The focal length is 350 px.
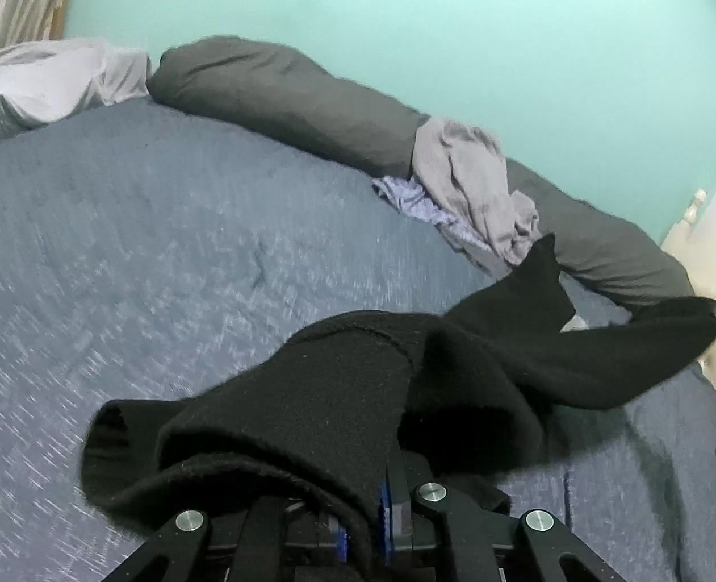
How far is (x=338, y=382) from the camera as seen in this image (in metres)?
0.095

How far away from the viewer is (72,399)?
15.7 centimetres

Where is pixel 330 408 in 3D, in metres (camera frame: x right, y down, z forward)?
(-0.007, 0.030, 0.087)

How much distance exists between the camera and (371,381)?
99 millimetres

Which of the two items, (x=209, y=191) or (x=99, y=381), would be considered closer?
(x=99, y=381)

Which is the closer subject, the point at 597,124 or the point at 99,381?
the point at 99,381

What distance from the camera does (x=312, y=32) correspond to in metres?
0.862

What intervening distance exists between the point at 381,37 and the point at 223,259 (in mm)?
934

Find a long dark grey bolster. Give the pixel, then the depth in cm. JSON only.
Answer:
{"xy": [304, 95], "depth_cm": 69.7}

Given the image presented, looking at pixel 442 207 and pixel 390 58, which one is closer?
pixel 442 207

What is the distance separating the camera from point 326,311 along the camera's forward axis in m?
0.331

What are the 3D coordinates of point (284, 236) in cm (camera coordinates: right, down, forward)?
(-8.9, -6.7, 41.6)

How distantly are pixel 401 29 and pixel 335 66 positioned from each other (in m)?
0.234

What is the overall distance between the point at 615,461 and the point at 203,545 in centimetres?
46.5

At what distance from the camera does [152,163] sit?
45.9 centimetres

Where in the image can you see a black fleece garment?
(418,374)

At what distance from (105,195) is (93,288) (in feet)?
0.623

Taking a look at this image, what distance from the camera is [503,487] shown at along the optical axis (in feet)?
0.778

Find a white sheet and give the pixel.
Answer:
(20,90)

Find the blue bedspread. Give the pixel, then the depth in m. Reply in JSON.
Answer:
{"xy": [105, 283], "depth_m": 0.245}

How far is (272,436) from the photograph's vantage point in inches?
3.02
